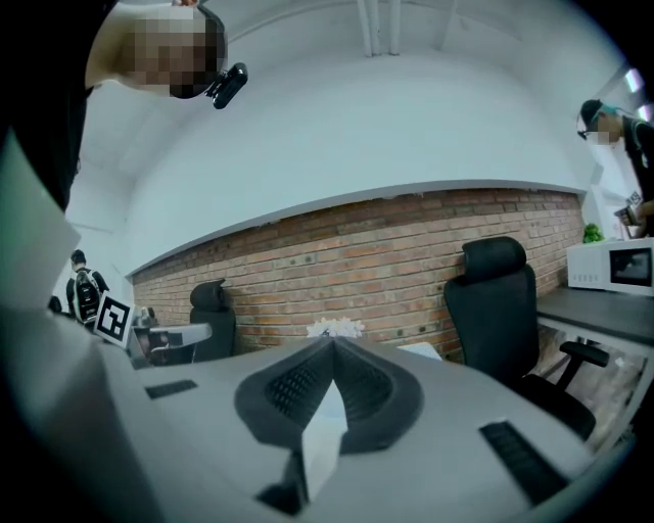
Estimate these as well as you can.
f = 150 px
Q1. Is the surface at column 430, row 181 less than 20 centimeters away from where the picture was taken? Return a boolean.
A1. false

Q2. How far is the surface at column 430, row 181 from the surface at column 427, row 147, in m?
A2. About 0.192 meters.

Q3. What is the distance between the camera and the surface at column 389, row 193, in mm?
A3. Roughly 634 millimeters from the viewpoint.

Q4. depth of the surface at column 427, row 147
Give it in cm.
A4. 55.6 centimeters.

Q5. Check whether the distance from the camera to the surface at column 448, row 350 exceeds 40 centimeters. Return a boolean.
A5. true

